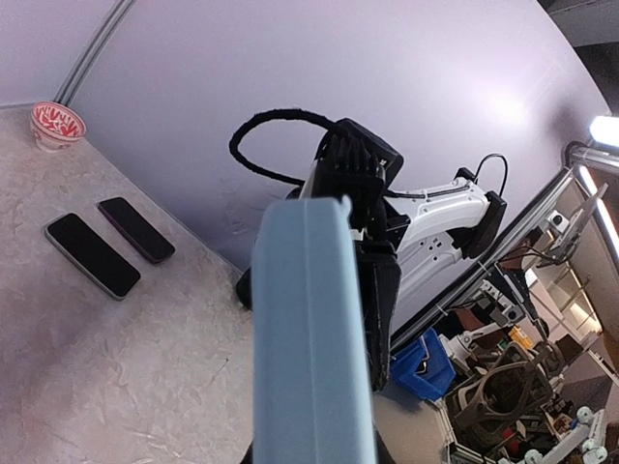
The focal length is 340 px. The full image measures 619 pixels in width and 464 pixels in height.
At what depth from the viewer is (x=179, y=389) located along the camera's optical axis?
0.36 meters

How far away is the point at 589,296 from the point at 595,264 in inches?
19.11

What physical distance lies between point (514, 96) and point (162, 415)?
821 mm

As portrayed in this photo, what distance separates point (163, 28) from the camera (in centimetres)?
59.3

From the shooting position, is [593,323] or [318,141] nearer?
[318,141]

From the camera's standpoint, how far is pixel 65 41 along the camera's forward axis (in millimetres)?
496

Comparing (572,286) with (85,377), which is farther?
(572,286)

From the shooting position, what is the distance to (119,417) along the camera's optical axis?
273mm

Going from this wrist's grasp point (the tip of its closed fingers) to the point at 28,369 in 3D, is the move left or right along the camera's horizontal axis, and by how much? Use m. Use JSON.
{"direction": "left", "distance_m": 0.270}

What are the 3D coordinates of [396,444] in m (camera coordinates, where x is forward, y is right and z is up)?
(0.573, 0.169, -0.418)

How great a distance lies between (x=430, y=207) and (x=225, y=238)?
1.620ft

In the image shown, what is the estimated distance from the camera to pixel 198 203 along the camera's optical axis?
0.72 meters

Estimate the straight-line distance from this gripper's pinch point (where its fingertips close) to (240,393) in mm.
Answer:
390

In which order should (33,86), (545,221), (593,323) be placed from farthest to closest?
(593,323) → (545,221) → (33,86)

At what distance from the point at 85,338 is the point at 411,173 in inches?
25.53

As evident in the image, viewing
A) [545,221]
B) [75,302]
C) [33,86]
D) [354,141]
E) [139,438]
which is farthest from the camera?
[545,221]

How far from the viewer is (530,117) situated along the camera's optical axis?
64.2cm

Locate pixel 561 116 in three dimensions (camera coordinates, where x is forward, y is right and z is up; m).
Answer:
(0.635, 0.603, 0.279)

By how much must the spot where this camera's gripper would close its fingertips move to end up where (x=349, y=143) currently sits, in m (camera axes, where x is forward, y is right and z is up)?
(0.086, 0.020, 0.099)

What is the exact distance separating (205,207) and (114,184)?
213mm

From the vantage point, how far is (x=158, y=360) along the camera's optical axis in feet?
1.22

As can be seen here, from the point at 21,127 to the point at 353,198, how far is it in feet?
2.06

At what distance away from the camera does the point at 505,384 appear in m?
1.92

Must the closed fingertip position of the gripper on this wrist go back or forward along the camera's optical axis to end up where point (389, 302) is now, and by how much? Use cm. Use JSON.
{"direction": "forward", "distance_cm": 11.1}

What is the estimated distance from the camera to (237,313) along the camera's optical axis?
22.64 inches

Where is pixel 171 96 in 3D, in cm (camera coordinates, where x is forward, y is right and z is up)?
(64.4, -29.4, 28.9)

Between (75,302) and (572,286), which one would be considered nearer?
(75,302)
